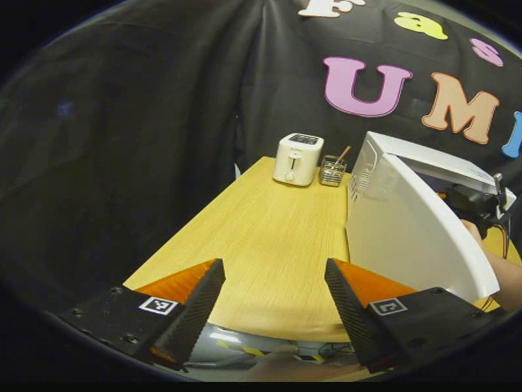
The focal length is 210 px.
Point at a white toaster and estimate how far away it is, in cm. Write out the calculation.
Position in the image: (299, 148)
Opposite edges: (277, 154), (317, 163)
Apparent size = √((317 - 277)² + (163 - 154)²) = 41 px
True size ≈ 11.9 cm
Distance from the camera = focal length · true size / apparent size = 210 · 11.9 / 41 = 61.0 cm
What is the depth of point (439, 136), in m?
0.59
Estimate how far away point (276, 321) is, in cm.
23.9
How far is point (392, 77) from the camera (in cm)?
55.3
